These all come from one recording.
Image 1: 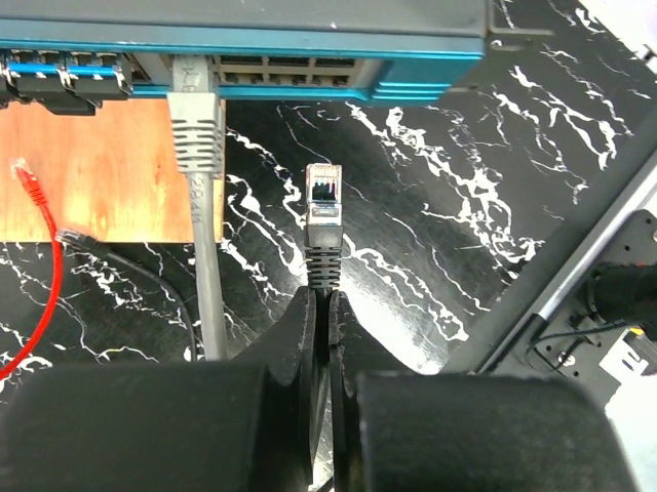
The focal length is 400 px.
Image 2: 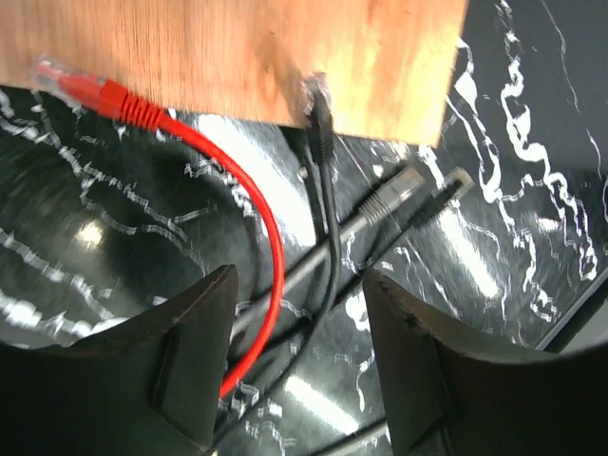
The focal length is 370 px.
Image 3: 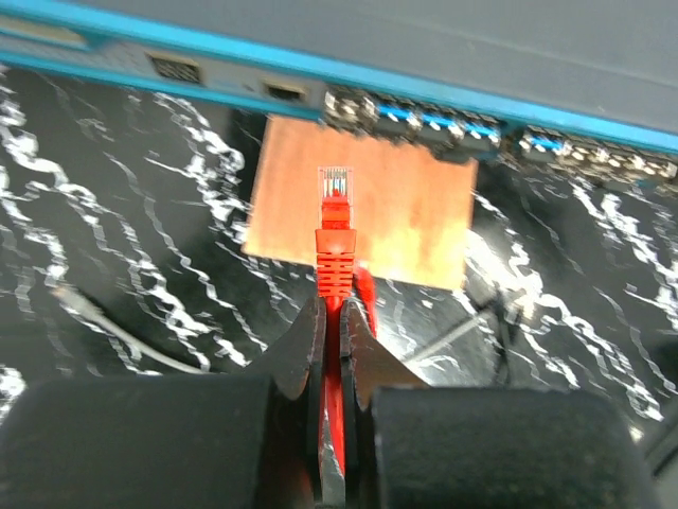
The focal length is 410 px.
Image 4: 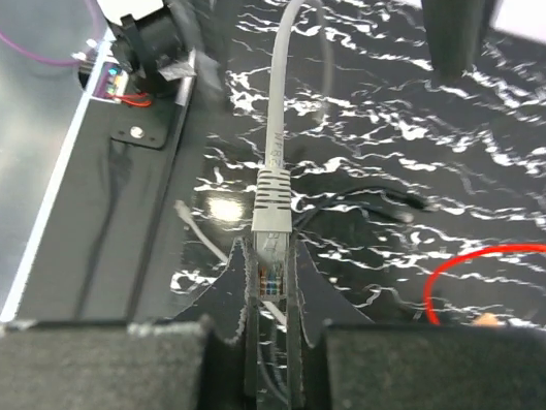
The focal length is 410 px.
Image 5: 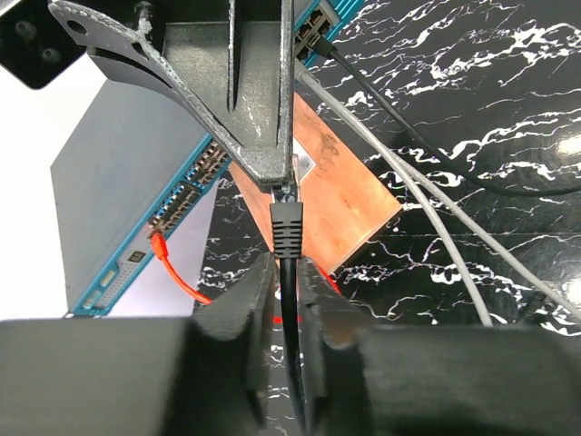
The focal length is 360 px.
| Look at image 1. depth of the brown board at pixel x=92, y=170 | 37.2 centimeters |
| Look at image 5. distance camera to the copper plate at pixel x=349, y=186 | 56.8 centimeters |
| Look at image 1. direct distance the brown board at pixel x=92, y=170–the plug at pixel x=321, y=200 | 33.0 centimeters |
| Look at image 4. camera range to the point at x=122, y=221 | 50.0 centimeters |
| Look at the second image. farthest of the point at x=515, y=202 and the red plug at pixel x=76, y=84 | the point at x=515, y=202 |
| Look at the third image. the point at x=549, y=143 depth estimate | 13.7 centimeters |
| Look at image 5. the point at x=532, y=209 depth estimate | 40.8 centimeters |
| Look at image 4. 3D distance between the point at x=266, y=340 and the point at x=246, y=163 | 22.8 centimeters |
